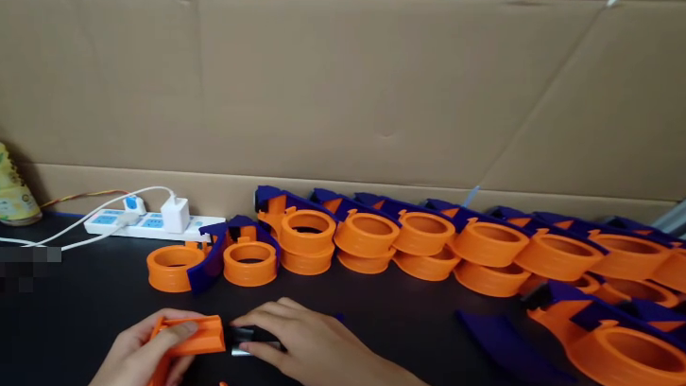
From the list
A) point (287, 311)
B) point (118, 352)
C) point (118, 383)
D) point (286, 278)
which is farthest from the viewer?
point (286, 278)

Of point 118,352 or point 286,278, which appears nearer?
point 118,352

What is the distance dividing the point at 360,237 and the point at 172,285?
0.265m

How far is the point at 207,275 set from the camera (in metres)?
0.353

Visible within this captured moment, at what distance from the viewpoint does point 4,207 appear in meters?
0.347

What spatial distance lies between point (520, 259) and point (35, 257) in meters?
0.669

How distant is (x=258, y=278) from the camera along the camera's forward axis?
38.7 centimetres

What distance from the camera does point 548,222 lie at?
0.560m

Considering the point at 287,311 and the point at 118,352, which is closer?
the point at 118,352

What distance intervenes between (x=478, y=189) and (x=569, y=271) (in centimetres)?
18.8

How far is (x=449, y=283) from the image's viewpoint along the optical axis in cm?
50.0

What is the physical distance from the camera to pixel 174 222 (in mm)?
412

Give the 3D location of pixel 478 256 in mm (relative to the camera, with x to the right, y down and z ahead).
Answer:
(181, 120, 478)

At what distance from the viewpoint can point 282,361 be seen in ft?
0.767

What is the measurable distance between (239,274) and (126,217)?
0.231m

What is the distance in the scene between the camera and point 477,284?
480 mm

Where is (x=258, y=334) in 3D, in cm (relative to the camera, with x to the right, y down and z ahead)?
(-8.3, 19.7, 28.4)

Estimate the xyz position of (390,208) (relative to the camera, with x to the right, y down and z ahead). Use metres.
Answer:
(0.070, 0.034, 0.516)

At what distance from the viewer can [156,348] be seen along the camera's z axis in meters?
0.179

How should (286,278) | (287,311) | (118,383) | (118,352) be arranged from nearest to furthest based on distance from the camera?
(118,383), (118,352), (287,311), (286,278)

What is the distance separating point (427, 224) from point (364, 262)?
0.373 feet

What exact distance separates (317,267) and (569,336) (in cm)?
31.7
